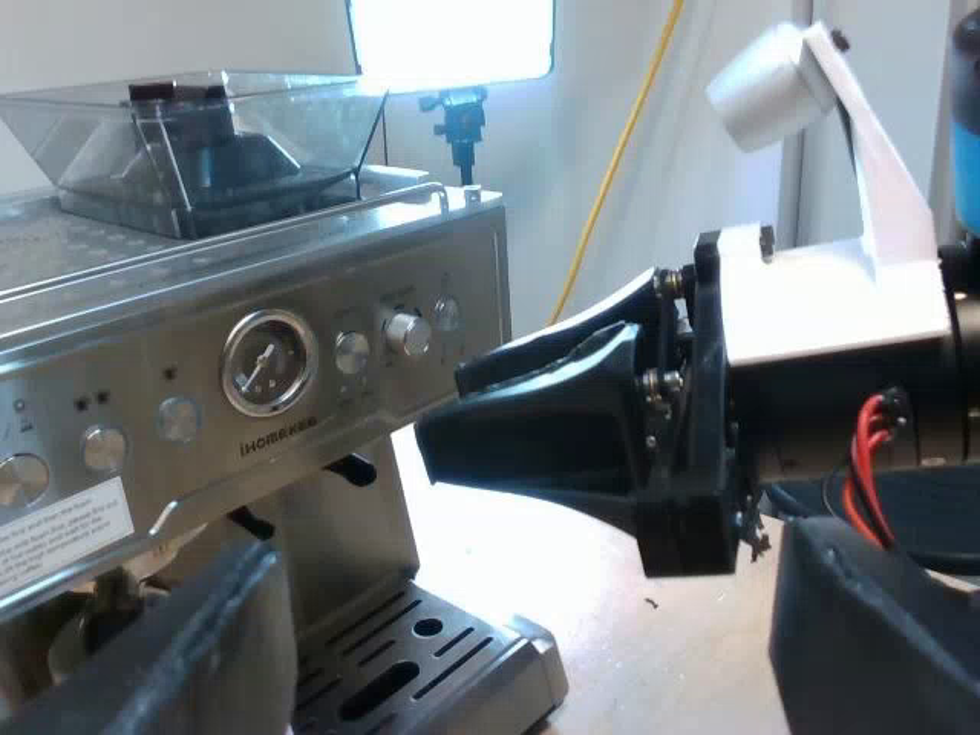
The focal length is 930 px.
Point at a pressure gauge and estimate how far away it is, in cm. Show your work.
Position in the image: (270, 348)
Edge pixels: (268, 310), (268, 415)
Size in pixels = 415 - 310 = 105 px
Real size: about 4.5 cm
Distance from the camera = focal length * real size / size in pixels = 930 * 4.5 / 105 = 39.9 cm
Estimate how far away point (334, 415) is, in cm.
41.5
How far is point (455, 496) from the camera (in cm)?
83.9
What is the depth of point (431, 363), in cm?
45.4
